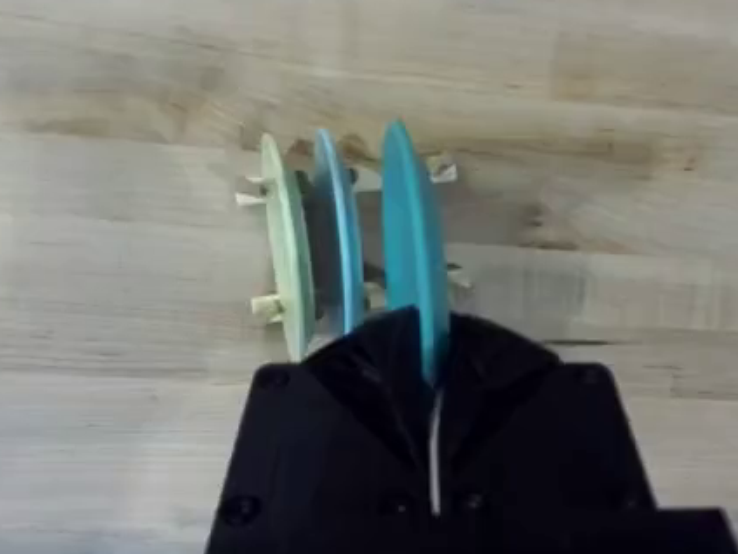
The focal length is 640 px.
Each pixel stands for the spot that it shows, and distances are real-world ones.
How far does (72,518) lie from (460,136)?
32.2cm

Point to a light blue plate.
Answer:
(328, 220)

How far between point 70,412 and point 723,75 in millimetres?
444

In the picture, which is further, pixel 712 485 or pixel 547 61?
pixel 712 485

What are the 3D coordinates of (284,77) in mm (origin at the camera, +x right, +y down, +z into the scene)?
(-48, -115, 374)

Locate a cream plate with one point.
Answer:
(277,239)

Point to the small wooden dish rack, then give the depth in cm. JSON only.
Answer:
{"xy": [261, 195], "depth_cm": 36.3}

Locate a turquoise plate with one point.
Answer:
[406, 237]

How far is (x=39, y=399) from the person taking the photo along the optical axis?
38.5 centimetres

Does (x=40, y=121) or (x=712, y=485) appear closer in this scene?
(x=40, y=121)

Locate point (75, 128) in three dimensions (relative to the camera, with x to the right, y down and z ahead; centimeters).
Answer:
(-16.3, -8.3, 37.3)

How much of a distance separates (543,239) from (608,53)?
12.0cm

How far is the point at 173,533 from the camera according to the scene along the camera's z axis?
39.4cm

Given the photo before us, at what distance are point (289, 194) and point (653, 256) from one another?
24.5 cm

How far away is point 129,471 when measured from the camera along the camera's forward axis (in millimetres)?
390

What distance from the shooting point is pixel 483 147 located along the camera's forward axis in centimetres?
38.0

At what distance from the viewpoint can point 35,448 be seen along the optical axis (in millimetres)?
387

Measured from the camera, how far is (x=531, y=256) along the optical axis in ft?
1.268

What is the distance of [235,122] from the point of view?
37.5 cm

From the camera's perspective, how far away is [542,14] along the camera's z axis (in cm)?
37.5
